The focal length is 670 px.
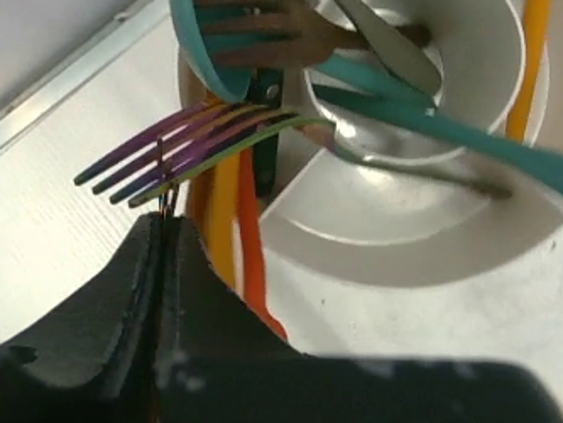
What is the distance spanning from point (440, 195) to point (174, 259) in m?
0.222

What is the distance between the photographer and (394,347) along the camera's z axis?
12.96 inches

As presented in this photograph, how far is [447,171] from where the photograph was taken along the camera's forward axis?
30.7cm

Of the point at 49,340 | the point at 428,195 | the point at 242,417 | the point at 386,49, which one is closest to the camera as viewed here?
the point at 242,417

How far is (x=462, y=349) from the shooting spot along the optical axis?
0.329 metres

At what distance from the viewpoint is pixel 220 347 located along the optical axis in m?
0.080

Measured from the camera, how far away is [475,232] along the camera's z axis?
30.9 cm

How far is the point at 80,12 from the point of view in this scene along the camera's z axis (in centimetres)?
31.2

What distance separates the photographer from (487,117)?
218 mm

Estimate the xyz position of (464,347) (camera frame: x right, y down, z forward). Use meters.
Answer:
(0.084, 0.063, 0.329)

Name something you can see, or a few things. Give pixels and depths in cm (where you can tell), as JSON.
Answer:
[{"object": "purple fork", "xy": [185, 144]}, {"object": "white cup", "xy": [486, 19], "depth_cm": 21.0}]

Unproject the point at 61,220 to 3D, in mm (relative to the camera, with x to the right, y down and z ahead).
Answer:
(-110, 5, 324)

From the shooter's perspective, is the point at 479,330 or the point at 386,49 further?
the point at 479,330

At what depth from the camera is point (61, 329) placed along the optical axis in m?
0.083

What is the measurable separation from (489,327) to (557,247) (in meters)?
0.048

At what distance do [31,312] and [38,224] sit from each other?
0.045m

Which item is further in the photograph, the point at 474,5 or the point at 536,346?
the point at 536,346

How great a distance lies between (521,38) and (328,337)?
0.582 ft
